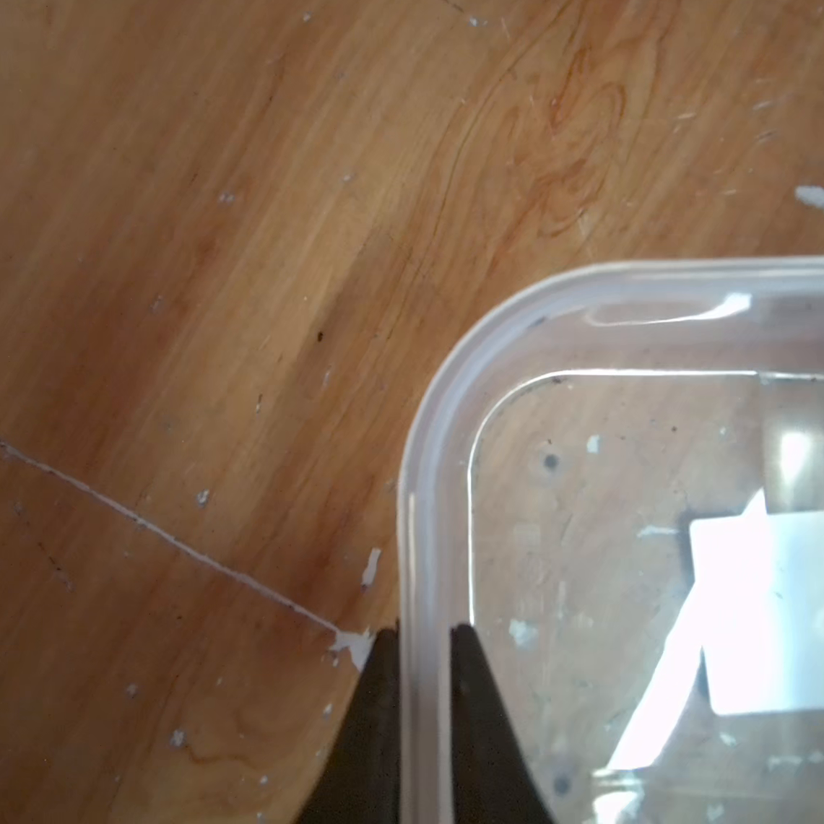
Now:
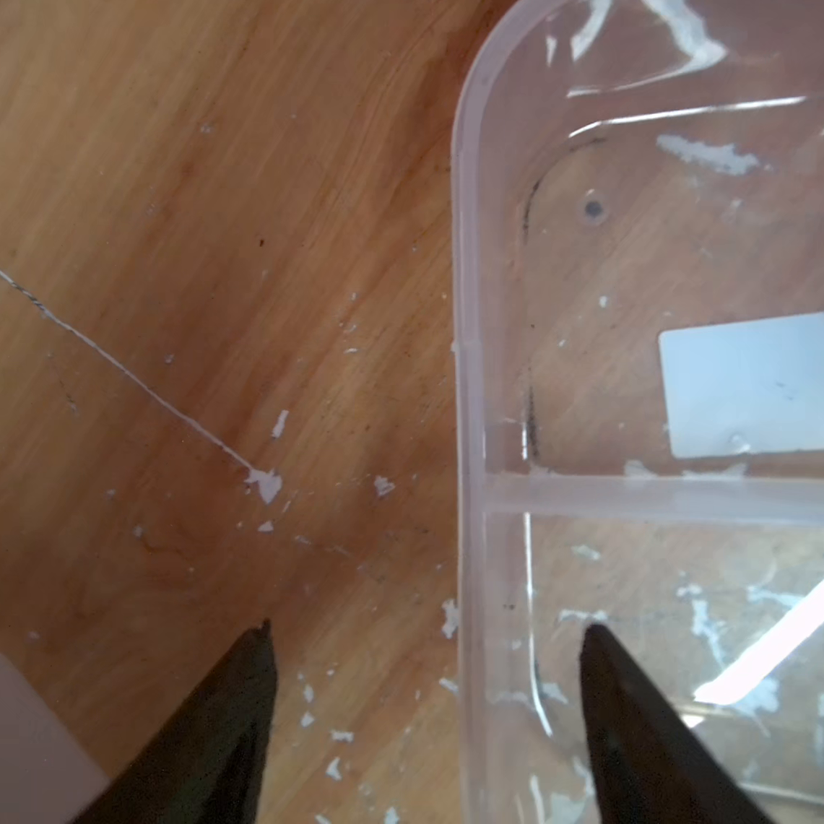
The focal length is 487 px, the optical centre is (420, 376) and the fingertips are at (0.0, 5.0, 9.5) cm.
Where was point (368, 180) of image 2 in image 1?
[455, 252]
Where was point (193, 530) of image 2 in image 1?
[260, 725]
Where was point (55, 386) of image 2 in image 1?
[32, 549]
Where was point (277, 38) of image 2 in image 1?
[314, 84]
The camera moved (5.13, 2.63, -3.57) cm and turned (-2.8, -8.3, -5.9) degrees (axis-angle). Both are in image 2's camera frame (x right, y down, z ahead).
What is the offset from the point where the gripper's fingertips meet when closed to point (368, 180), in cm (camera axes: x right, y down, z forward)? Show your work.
Match in image 1: (455, 252)
Lens distortion: small
Corrected for the turn = (455, 252) rotated by (2.8, 8.3, 5.9) degrees = (543, 231)
Shift in x = 543 - 368 = 175 px
Pixels from centre = 543 - 420 = 123 px
Depth = (focal length × move right - pixels from centre × move ahead) / shift = (487 × 5.13 - 123 × (-3.57)) / 175 = (2498.31 - (-439.11)) / 175 = 2937.42 / 175 = 16.8 cm
Right of the camera ≈ -1.8 cm
Down from the camera ≈ -6.4 cm
Offset = (right, down, depth) - fingertips = (-1.8, -6.4, 16.8) - (0.0, 5.0, 9.5) = (-1.8, -11.4, 7.3) cm
Between the fingers? no
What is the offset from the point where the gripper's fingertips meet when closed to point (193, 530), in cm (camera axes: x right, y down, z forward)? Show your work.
Match in image 1: (260, 725)
Lens distortion: small
Corrected for the turn = (260, 725) rotated by (2.8, 8.3, 5.9) degrees = (308, 664)
Shift in y = 664 - 530 = 134 px
Pixels from centre = 664 - 376 = 288 px
Depth = (focal length × move down - pixels from centre × move ahead) / shift = (487 × 2.63 - 288 × (-3.57)) / 134 = (1280.81 - (-1028.16)) / 134 = 2308.97 / 134 = 17.2 cm
Right of the camera ≈ -8.0 cm
Down from the camera ≈ 5.1 cm
Offset = (right, down, depth) - fingertips = (-8.0, 5.1, 17.2) - (0.0, 5.0, 9.5) = (-8.0, 0.1, 7.7) cm
Between the fingers? no
